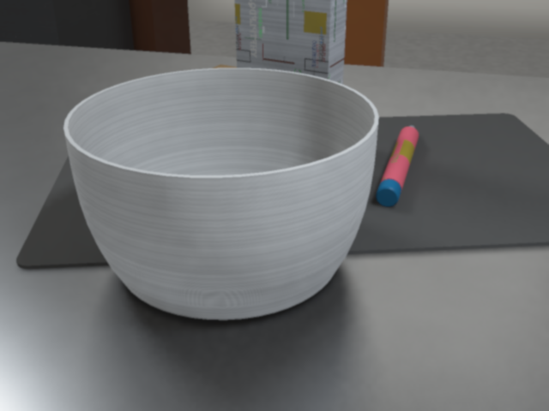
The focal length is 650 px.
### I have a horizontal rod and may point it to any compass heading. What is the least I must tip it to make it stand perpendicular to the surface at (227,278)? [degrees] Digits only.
14

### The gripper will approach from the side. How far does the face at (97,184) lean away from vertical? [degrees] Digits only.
2

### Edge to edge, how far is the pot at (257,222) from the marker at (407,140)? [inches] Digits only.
1.5

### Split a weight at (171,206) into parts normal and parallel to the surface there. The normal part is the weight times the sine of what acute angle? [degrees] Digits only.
2

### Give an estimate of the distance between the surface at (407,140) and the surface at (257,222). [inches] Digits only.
9.3

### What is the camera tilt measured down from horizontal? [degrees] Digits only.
28

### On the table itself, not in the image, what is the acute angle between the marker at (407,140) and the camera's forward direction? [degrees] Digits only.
18

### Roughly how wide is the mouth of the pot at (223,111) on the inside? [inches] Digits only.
6.1

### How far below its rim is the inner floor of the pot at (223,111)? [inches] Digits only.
3.2

